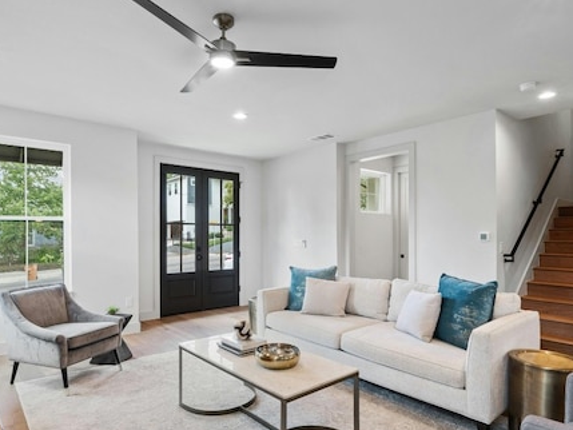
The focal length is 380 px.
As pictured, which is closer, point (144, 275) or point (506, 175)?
point (506, 175)

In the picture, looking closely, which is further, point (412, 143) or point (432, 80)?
point (412, 143)

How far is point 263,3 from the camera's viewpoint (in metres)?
2.29

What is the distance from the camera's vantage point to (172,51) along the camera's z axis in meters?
2.84

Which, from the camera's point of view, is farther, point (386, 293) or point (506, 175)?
point (506, 175)

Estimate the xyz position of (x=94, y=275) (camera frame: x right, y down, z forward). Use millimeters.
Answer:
(-2343, 745, 4504)

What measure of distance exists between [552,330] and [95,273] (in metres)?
5.20

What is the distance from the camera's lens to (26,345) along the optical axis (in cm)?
296

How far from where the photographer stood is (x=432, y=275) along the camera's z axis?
4.79 metres

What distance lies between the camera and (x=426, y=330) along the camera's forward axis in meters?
2.84

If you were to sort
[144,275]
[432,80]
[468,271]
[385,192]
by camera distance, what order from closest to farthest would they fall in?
[432,80], [468,271], [144,275], [385,192]

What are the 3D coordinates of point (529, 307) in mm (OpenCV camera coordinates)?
(2793, 1083, 4478)

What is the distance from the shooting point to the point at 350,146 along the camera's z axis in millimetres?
5800

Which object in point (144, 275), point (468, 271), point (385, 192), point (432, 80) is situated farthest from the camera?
point (385, 192)

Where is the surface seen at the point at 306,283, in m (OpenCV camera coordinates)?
(0.19, 0.69, 3.78)

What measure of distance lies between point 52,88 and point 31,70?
1.31ft

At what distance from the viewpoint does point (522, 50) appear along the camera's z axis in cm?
296

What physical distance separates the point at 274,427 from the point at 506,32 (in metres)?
3.02

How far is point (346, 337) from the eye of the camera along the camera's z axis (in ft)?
10.0

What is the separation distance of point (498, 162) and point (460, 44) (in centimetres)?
196

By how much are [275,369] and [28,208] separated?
3.63 m

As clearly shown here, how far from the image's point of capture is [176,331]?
4833mm

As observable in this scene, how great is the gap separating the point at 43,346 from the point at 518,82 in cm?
461
